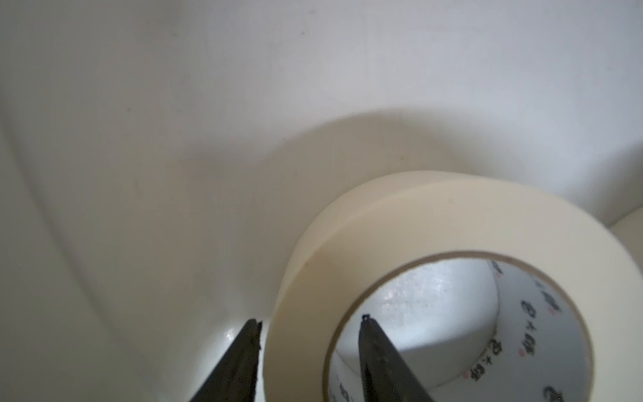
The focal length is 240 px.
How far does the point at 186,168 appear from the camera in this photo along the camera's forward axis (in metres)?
0.10

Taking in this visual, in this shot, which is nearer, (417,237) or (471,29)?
(417,237)

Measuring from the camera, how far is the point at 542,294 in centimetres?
8.0

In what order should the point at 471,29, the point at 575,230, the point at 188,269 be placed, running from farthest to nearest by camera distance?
the point at 188,269
the point at 471,29
the point at 575,230

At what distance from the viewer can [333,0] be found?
0.281 feet

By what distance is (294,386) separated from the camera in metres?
0.07

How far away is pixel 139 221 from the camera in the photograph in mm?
106

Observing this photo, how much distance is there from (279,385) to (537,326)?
93 mm

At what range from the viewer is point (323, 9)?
86 mm

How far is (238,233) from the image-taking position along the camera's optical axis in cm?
10.3

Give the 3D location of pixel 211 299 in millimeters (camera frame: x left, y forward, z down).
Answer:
(51, 110, 42)

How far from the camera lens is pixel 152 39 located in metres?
0.09

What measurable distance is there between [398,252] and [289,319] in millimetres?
36

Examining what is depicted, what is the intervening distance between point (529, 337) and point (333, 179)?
0.303 ft

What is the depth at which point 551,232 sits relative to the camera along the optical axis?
6.7 cm

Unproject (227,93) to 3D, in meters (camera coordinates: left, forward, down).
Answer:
(0.036, 0.092, -0.039)

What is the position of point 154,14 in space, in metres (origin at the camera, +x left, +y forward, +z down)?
(0.061, 0.085, -0.063)

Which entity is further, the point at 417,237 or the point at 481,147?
the point at 481,147

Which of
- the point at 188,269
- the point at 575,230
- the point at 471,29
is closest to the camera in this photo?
the point at 575,230

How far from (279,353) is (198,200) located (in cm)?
6.3

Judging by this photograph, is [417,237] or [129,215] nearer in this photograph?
[417,237]

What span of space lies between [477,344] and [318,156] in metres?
0.11

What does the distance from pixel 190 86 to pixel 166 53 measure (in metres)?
0.01
